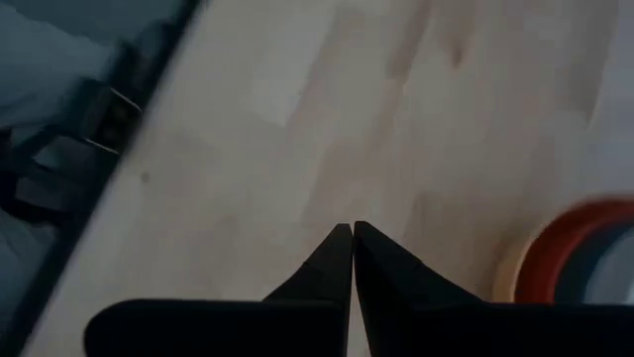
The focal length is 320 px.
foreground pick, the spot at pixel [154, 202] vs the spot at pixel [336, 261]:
The spot at pixel [336, 261].
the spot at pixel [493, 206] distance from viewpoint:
25 centimeters.
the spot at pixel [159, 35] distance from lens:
27 centimeters.
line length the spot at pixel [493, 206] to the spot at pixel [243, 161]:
20 centimeters.
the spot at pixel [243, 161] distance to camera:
25 centimeters.
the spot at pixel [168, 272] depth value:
24 centimeters.
